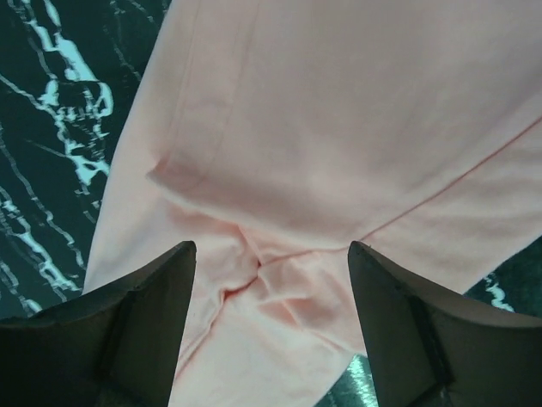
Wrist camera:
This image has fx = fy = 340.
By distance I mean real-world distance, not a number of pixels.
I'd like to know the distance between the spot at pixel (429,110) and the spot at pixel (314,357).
About 0.182 meters.

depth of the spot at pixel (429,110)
Roughly 0.168 meters.

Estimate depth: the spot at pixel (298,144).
The camera is 0.190 meters from the spot at pixel (298,144).

